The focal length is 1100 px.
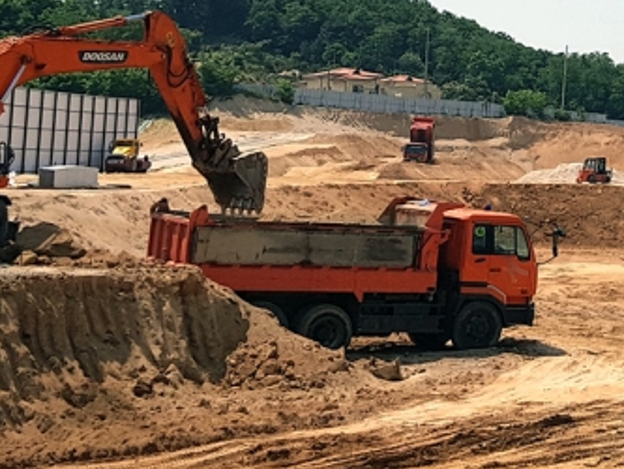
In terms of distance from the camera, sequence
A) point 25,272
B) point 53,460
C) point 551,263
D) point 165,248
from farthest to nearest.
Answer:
point 551,263, point 165,248, point 25,272, point 53,460

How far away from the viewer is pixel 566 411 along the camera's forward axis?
1464 cm

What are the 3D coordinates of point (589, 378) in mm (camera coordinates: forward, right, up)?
(17393, 4351, -2241)

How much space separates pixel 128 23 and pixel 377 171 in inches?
1449

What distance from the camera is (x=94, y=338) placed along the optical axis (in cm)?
1398

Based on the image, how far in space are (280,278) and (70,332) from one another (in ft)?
14.3

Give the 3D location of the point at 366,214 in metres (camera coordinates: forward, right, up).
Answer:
(41.44, 2.05, 0.75)

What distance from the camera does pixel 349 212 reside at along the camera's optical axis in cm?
4095

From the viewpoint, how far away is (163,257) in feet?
58.0

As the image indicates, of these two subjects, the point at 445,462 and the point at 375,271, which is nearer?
the point at 445,462

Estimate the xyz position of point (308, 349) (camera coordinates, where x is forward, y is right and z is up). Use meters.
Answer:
(16.05, -0.05, -1.65)

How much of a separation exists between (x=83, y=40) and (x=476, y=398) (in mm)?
8867

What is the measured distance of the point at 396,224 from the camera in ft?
65.4

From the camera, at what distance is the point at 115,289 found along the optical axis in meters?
14.6

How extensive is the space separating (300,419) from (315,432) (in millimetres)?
459

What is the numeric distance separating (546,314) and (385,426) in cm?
1164

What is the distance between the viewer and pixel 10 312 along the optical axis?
13181mm

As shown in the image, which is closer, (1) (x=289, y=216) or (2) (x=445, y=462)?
(2) (x=445, y=462)

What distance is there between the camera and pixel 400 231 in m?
18.1

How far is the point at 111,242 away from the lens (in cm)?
2928

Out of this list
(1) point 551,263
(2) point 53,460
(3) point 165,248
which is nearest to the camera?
(2) point 53,460

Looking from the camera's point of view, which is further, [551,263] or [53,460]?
[551,263]

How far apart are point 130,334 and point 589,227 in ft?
98.1
